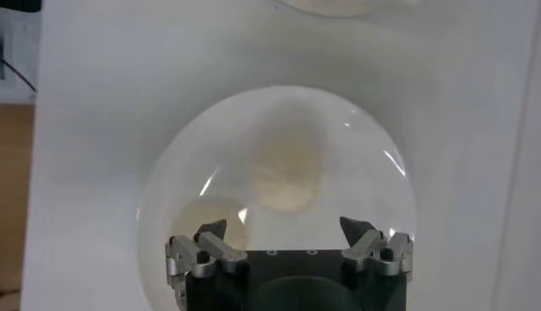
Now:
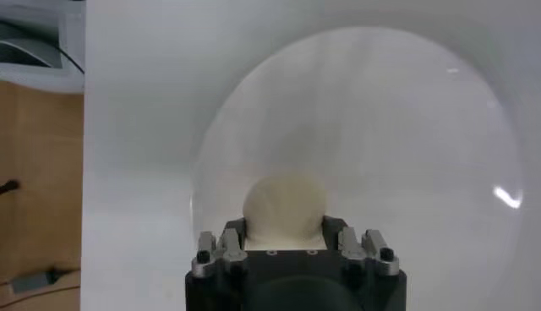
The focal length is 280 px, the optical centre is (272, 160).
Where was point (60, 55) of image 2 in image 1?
[4, 66]
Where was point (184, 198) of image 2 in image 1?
[132, 225]
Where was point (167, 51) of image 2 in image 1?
[118, 96]
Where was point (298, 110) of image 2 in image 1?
[235, 148]
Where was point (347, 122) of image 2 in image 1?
[277, 158]
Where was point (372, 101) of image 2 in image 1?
[297, 141]
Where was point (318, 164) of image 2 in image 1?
[252, 193]
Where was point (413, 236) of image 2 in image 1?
hidden
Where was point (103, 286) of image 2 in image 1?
[50, 310]
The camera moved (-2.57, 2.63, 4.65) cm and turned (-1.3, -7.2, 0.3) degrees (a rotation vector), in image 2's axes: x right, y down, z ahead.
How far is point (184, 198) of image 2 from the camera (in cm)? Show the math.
In image 1: (132, 225)
Lens distortion: small
With the camera's turn undone = (132, 225) rotated by (1.3, 7.2, -0.3) degrees = (174, 216)
Parallax in y = 216 - 198 = 18 px
Pixels from centre = 216 - 160 = 56 px
Depth = (focal length * move down - pixels from centre * move ahead) / parallax = (280 * 2.63 - 56 * 4.65) / 18 = (736.4 - 260.4) / 18 = 476 / 18 = 26.4 cm
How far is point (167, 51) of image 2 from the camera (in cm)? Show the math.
In image 1: (118, 96)
Lens distortion: small
With the camera's turn undone = (118, 96) rotated by (1.3, 7.2, -0.3) degrees = (160, 94)
Parallax in y = 94 - 51 = 43 px
Pixels from centre = 94 - 160 = -66 px
Depth = (focal length * move down - pixels from centre * move ahead) / parallax = (280 * 2.63 - (-66) * 4.65) / 43 = (736.4 - (-306.9)) / 43 = 1043.3 / 43 = 24.3 cm
